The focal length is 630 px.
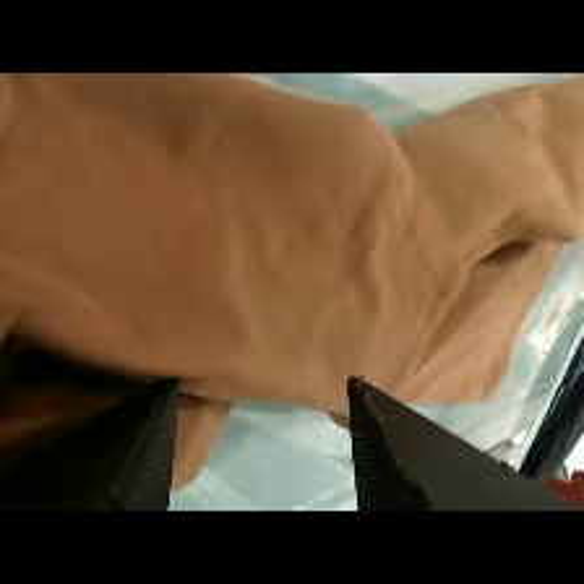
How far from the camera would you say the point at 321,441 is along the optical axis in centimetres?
36.9

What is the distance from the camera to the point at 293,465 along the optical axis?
0.354m

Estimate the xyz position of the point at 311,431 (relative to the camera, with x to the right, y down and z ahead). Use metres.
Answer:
(0.022, 0.073, 0.354)

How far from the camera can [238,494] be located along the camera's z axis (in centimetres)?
32.1

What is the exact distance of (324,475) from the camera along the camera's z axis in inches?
15.48

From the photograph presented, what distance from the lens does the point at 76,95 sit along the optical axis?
16.9 cm

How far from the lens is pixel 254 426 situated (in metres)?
0.305

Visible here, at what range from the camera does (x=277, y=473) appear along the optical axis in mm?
344

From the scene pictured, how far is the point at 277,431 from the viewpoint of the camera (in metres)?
0.325

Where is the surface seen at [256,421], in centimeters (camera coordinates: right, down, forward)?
(-0.8, 5.8, 30.6)

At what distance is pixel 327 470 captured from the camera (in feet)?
1.287
